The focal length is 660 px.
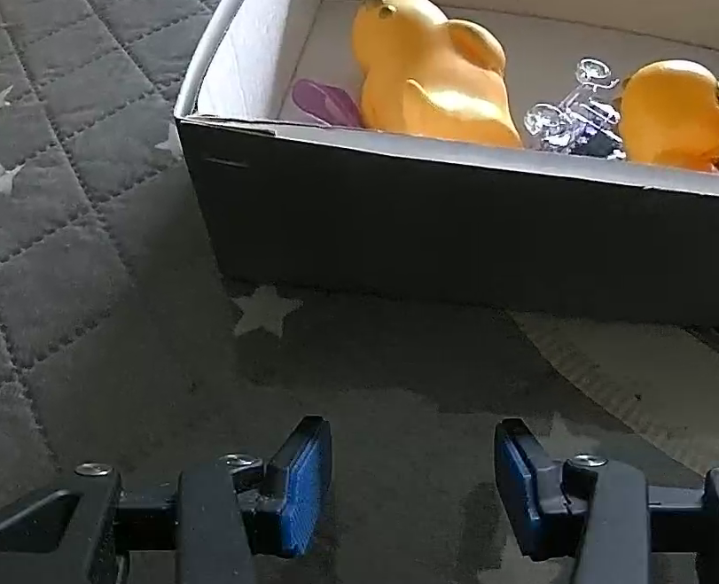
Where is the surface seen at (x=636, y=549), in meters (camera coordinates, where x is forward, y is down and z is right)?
(0.073, 0.032, 0.034)

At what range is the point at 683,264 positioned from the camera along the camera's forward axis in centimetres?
17.6

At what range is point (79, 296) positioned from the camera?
0.722 feet

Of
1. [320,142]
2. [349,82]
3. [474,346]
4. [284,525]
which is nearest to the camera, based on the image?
[284,525]

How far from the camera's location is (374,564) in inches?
6.48

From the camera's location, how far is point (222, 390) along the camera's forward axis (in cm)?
19.7

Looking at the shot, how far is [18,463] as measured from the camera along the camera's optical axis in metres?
0.18

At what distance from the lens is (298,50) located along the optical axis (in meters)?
0.28

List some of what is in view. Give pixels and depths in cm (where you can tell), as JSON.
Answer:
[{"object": "clear plastic toy", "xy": [575, 112]}, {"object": "dark cardboard box", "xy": [551, 235], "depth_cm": 17.4}, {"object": "large yellow duck", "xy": [429, 72]}, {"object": "smaller orange duck", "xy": [672, 117], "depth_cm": 18.2}]

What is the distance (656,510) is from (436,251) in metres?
0.11

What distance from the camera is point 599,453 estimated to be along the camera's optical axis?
181 millimetres

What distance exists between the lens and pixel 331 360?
203mm

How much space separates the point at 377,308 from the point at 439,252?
0.04m

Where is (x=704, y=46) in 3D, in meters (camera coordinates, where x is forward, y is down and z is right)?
(0.302, -0.132, 0.183)

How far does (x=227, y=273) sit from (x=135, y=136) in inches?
3.85

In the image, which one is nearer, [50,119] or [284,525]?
[284,525]

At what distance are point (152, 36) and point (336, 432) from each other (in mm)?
242
